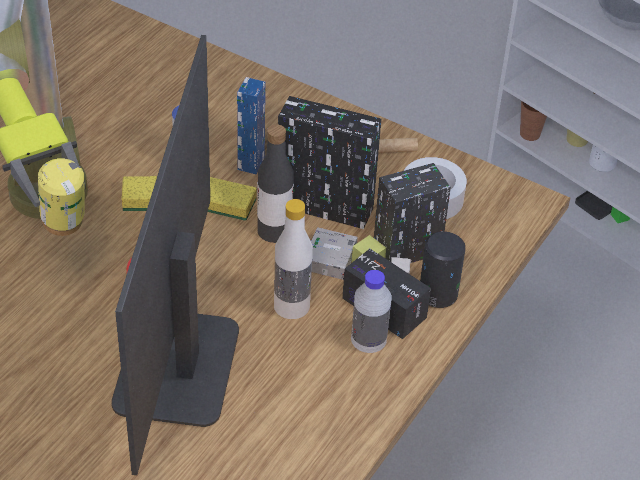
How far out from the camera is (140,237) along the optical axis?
1.797 m

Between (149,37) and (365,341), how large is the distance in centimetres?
90.7

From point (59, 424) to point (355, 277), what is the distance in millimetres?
525

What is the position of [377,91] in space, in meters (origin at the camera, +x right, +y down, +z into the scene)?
(0.158, -0.408, 3.847)

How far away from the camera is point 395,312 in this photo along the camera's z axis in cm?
225.2

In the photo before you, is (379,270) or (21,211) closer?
(379,270)

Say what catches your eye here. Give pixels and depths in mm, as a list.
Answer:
- bottle [293, 265]: 2210 mm
- jar [61, 196]: 1968 mm

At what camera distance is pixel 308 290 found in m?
2.274

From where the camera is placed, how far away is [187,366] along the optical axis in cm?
217.3

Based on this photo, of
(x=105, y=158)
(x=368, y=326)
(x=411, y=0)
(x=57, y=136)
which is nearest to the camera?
(x=57, y=136)

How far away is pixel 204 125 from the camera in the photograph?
218.3cm

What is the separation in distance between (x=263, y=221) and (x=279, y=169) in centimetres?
12.2

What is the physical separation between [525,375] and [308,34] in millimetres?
1330

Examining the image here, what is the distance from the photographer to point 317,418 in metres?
2.162

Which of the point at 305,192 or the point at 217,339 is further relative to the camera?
the point at 305,192

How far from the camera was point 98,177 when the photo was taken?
252.1 centimetres

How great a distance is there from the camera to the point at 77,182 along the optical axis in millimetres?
1975

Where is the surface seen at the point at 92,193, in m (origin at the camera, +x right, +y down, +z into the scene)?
(-0.405, -0.083, 2.491)
